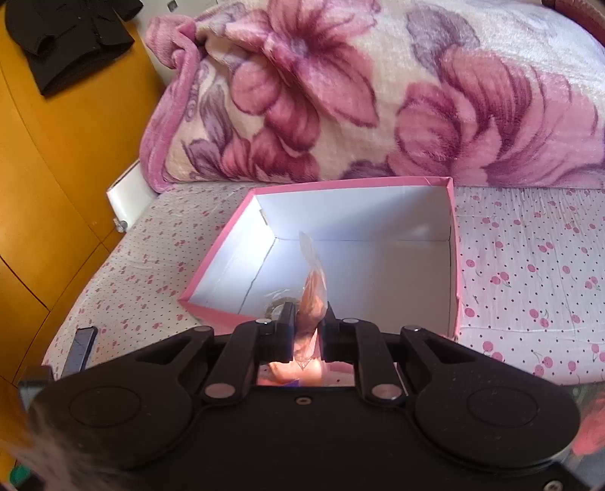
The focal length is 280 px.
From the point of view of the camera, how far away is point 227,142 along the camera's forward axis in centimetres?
60.0

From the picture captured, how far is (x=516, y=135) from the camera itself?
0.989 feet

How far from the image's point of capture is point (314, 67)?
0.415 m

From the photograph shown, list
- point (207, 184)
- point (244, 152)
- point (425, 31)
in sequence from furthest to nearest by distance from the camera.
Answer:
point (207, 184)
point (244, 152)
point (425, 31)

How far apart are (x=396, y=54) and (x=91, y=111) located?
1257 mm

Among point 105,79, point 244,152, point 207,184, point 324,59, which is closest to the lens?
point 324,59

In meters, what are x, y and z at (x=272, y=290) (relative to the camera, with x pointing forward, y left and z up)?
(0.391, 0.044, -0.065)

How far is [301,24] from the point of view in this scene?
0.402 metres

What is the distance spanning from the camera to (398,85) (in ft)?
1.160

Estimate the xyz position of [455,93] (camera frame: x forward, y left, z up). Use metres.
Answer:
(0.316, -0.216, 0.215)

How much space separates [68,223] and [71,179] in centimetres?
18.5

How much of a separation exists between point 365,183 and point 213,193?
0.488 meters

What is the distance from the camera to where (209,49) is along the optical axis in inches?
22.71

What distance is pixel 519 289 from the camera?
263 mm

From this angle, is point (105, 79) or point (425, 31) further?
point (105, 79)

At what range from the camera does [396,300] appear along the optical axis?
0.317 meters

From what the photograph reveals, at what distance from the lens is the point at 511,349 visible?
22.1cm

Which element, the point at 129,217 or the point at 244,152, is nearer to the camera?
the point at 244,152

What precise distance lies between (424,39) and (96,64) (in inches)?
50.33

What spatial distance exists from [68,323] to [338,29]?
853mm

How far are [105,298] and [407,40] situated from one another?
782 mm

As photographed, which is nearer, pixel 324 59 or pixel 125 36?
pixel 324 59

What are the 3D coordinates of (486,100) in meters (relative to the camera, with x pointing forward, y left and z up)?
(0.297, -0.257, 0.203)
